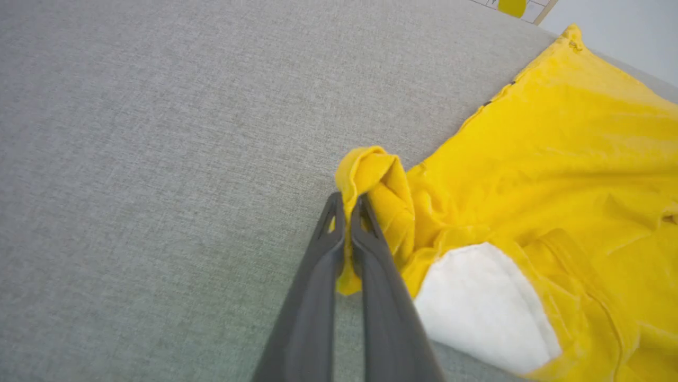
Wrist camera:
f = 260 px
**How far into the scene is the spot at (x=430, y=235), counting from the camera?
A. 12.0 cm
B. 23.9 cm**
A

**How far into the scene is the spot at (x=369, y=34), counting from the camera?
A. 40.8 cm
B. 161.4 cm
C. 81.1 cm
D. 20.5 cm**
D

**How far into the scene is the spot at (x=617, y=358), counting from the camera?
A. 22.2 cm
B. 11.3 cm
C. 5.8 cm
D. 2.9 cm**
B

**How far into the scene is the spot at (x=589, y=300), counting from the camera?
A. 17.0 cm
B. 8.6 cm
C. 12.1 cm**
C

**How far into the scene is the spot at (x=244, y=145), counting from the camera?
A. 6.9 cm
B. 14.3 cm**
B

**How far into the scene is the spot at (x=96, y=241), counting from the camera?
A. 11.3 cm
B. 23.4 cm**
A

